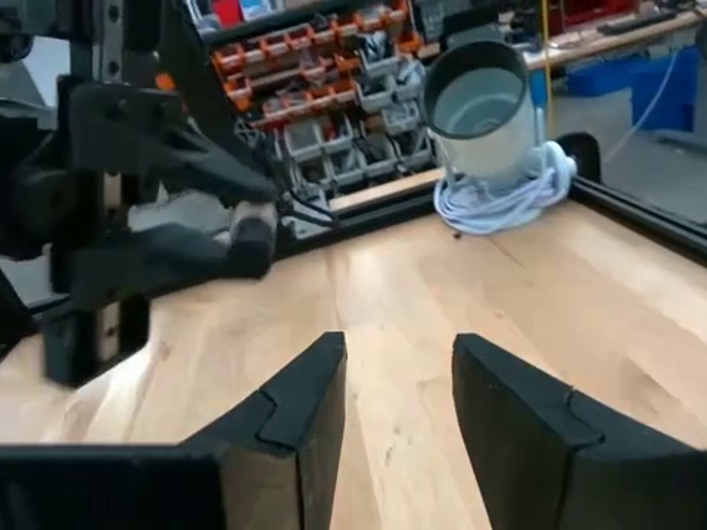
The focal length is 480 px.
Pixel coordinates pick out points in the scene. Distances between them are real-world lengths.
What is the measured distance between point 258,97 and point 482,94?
187.3 cm

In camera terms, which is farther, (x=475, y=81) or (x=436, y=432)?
(x=475, y=81)

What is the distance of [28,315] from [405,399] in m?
0.55

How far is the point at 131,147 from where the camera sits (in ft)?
0.59

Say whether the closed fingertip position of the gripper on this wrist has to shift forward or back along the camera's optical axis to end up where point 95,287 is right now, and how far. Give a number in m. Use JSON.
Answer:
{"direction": "forward", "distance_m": 0.084}

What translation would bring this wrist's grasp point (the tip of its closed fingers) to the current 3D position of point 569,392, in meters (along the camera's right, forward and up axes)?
(0.024, -0.035, -0.001)

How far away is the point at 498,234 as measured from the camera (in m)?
0.53

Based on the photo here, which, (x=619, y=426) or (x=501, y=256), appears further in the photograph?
(x=501, y=256)

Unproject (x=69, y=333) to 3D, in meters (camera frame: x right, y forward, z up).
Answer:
(-0.121, 0.201, -0.029)

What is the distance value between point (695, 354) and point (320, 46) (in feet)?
6.87

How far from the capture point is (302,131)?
2216 mm

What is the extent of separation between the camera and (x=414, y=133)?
2.24 metres

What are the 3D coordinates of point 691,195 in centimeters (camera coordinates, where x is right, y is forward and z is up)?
(160.0, 224.8, 33.1)

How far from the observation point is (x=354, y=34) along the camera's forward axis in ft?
6.75

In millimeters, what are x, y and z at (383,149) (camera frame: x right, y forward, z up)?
(143, 2275, 550)

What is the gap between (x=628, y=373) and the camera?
1.020 feet

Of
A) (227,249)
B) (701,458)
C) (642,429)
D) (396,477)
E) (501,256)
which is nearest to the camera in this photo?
(701,458)

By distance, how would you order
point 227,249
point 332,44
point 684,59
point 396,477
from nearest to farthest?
point 227,249, point 396,477, point 332,44, point 684,59

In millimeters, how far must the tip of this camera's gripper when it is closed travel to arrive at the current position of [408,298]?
361

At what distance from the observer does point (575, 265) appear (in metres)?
0.44

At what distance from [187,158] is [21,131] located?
6.4cm

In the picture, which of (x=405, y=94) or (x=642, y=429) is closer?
(x=642, y=429)

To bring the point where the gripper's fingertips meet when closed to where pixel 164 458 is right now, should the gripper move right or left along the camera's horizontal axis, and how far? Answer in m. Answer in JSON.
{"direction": "left", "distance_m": 0.024}

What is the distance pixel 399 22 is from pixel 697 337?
206.6 cm

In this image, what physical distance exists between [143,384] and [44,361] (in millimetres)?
262

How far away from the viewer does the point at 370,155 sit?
2.28 m

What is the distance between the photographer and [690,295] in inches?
14.23
